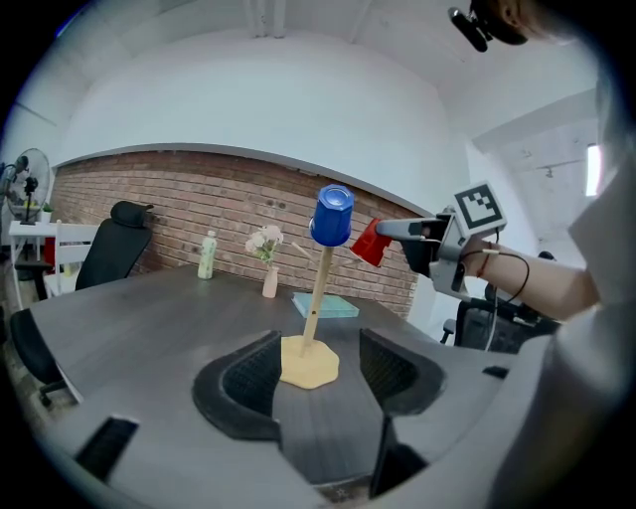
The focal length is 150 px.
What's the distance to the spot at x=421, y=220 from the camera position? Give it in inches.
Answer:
7.4
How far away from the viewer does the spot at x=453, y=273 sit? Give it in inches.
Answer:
6.4
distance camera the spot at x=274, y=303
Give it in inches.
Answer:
22.3
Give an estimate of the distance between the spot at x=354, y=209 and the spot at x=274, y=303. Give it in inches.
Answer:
27.7
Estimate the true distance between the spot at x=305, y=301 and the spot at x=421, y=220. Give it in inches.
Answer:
20.1
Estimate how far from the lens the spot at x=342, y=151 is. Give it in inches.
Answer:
28.6
